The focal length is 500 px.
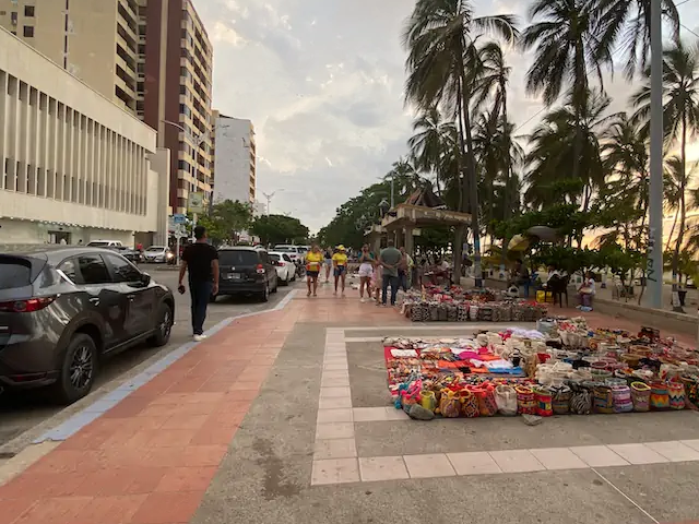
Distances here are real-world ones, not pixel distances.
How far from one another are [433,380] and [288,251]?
25924 millimetres

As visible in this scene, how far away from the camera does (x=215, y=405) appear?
4833mm

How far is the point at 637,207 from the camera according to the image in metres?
17.0

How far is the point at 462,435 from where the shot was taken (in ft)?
13.1

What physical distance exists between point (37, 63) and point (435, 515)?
137ft

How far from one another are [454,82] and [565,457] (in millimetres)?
17949

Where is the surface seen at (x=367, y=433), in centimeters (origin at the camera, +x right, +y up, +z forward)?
(16, -138, 406)

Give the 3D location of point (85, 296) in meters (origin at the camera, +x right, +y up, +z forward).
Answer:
(-2.65, -0.34, 5.37)

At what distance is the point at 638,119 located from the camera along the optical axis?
2348 cm

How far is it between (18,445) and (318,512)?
8.21 feet

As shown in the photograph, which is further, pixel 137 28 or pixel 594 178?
pixel 137 28

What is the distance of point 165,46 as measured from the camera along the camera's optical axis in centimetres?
6180

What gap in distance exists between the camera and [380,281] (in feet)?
44.2

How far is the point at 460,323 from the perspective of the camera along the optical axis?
1015 cm

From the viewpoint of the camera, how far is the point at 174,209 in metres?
64.2

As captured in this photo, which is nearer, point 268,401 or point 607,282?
point 268,401

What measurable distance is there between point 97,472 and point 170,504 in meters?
0.78

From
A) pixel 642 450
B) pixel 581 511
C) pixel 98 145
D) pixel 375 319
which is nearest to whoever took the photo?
pixel 581 511

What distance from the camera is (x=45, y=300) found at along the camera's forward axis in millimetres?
4736

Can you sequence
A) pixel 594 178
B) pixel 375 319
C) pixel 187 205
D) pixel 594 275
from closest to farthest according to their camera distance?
pixel 375 319
pixel 594 275
pixel 594 178
pixel 187 205

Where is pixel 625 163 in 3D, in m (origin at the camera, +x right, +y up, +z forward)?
(14.21, 5.09, 24.47)

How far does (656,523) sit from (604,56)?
1760cm

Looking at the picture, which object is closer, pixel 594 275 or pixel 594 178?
pixel 594 275
